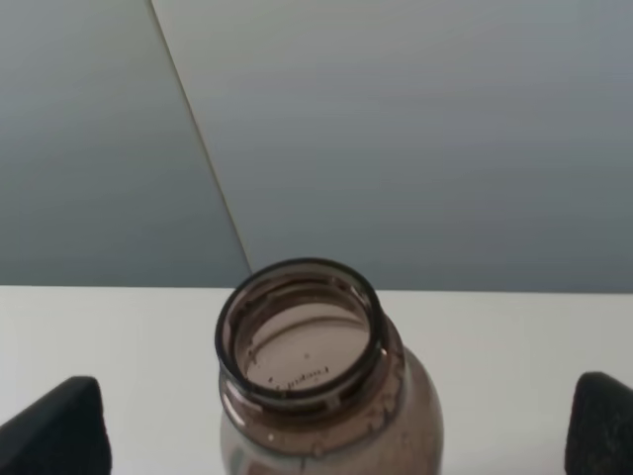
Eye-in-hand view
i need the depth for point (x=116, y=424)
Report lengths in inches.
14.2
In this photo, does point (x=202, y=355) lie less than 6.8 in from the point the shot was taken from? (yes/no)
no
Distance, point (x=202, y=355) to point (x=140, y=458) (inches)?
2.7
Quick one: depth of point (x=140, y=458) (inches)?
13.8
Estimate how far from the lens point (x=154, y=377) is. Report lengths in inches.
14.8
